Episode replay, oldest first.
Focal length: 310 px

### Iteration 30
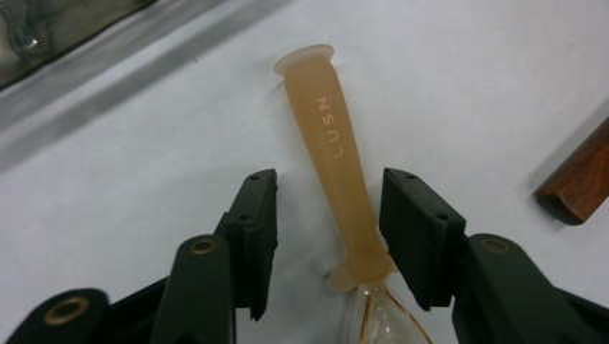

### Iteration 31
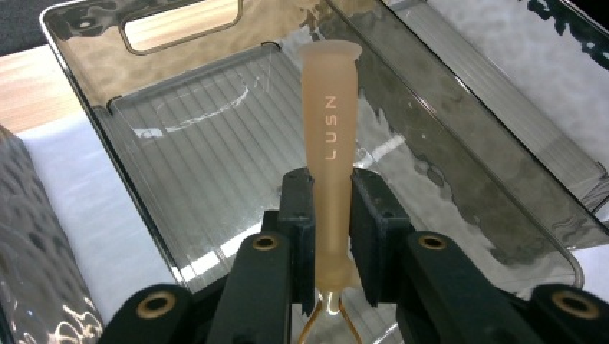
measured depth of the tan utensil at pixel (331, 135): 8 centimetres
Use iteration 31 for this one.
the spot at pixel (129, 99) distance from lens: 23 centimetres
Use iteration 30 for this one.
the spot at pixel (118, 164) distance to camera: 11 centimetres
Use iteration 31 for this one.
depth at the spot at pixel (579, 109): 27 centimetres
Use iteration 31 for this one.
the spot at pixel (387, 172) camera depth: 23 centimetres
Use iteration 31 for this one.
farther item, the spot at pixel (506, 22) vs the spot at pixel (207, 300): the spot at pixel (506, 22)
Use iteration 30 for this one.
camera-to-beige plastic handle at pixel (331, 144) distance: 10 centimetres
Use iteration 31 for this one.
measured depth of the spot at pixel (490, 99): 29 centimetres
